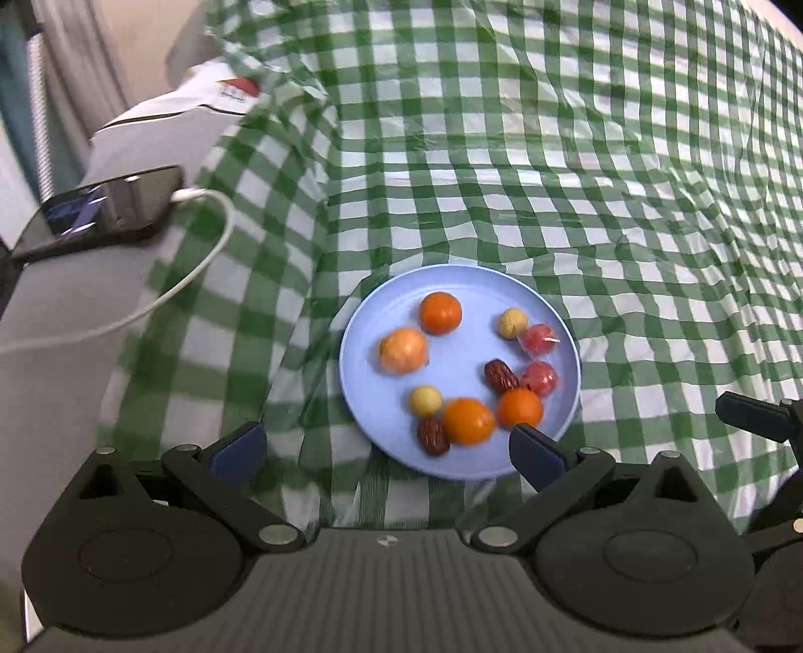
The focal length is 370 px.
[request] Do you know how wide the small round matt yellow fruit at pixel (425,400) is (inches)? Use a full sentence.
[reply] Measured across, the small round matt yellow fruit at pixel (425,400) comes to 0.9in.
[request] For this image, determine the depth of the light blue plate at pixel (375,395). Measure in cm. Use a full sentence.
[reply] Relative to the camera, the light blue plate at pixel (375,395) sits at a depth of 29.5cm.
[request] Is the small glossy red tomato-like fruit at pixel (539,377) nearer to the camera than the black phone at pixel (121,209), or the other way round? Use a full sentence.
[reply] In the comparison between the black phone at pixel (121,209) and the small glossy red tomato-like fruit at pixel (539,377), the closer to the camera is the black phone.
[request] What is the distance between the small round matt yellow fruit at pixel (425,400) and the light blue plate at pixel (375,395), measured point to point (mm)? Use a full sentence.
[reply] Taking depth into account, the small round matt yellow fruit at pixel (425,400) and the light blue plate at pixel (375,395) are 42mm apart.
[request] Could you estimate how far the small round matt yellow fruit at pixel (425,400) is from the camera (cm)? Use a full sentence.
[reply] The distance from the camera to the small round matt yellow fruit at pixel (425,400) is 27.7cm.
